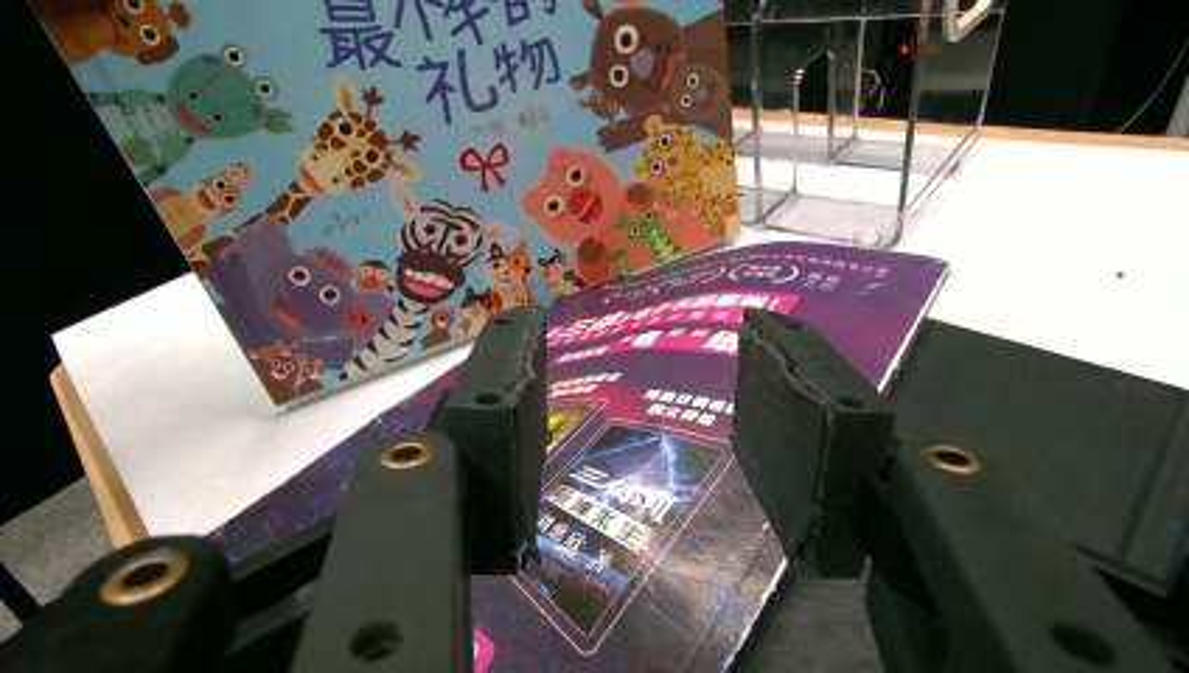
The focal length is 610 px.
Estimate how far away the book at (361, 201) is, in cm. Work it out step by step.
Actual size ≈ 27.5 cm
Endpoints: (152, 201), (736, 201)
Size in the image = 736 − 152 = 584 px
Depth = focal length × actual size / size in the image = 610 × 27.5 / 584 = 28.7 cm
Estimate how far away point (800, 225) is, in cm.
35.4
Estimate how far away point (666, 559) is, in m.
0.15
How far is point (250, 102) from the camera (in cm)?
24.1
